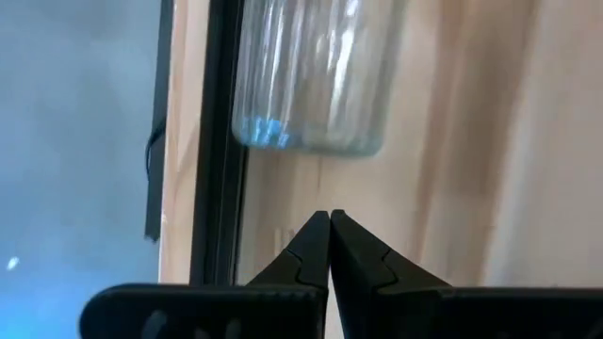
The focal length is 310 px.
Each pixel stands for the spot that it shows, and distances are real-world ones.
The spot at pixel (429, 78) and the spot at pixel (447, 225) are 7 centimeters apart.
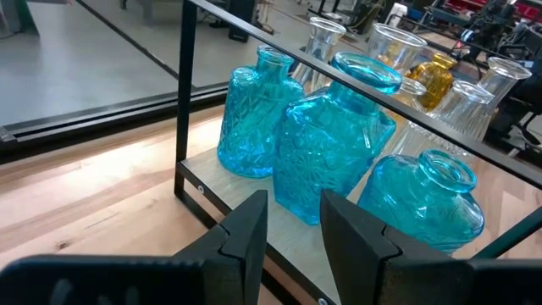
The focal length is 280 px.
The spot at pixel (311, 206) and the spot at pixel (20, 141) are 27 centimeters apart.
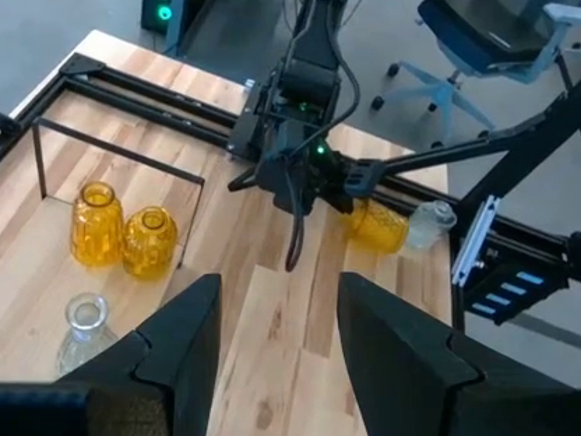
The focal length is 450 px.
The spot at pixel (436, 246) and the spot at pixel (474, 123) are 210 centimeters apart.
